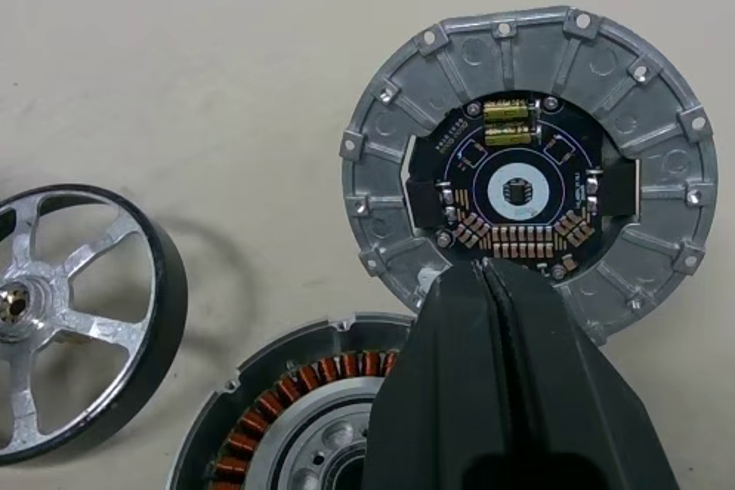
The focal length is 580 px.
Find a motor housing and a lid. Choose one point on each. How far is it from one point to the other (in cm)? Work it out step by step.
Motor housing: pixel (280, 456), depth ≈ 14.9 cm
Lid: pixel (533, 176), depth ≈ 14.6 cm
Difference across the image ≈ 9.6 cm
Depth difference = 14.9 - 14.6 = 0.3 cm
Total distance = sqrt(difference across the image^2 + depth difference^2) = sqrt(9.6^2 + 0.3^2) = 9.6 cm
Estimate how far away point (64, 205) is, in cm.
18.7
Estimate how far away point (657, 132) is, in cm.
13.1
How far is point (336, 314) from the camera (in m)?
0.198
